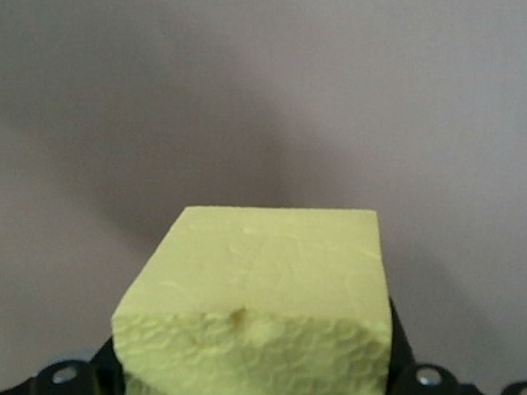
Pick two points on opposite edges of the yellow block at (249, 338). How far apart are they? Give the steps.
Real span ≈ 5.7 cm
Endpoints: (114, 338), (390, 338)
Span in the image = 390 - 114 = 276 px
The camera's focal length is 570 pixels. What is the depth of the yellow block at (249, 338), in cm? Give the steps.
Distance from the camera = focal length * real span / span in the image = 570 * 5.7 / 276 = 11.8 cm
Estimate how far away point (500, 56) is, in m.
0.22
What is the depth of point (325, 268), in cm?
13.2
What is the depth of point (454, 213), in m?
0.23
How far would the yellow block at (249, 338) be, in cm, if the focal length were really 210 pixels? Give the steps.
Distance from the camera = focal length * real span / span in the image = 210 * 5.7 / 276 = 4.3 cm
